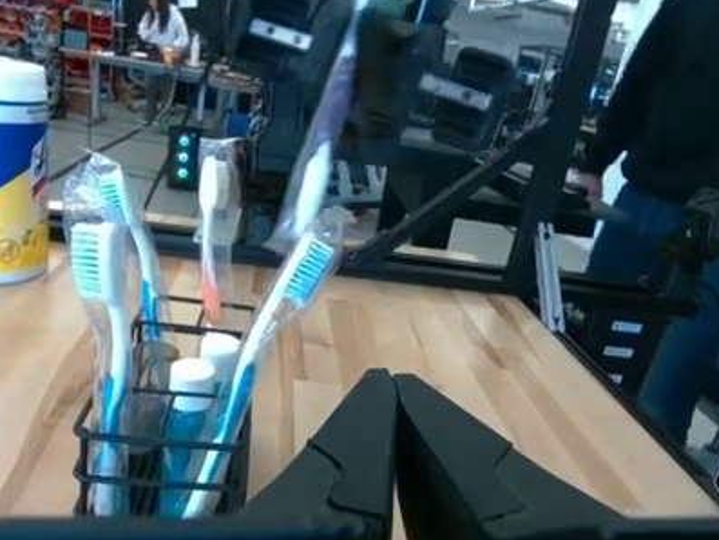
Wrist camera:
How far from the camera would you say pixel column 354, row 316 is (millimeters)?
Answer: 720 millimeters.
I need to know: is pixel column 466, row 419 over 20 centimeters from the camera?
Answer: Nope.
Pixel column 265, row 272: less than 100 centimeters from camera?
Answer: Yep.
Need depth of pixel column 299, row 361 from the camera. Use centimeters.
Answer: 58.2 centimeters.
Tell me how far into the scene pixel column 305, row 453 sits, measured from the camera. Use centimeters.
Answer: 7.1 centimeters.
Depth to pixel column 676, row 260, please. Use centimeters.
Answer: 91.1 centimeters.
